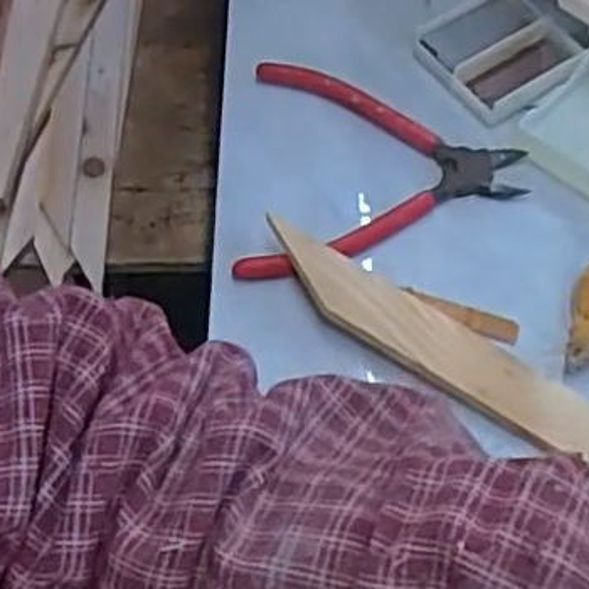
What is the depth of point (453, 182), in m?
0.475
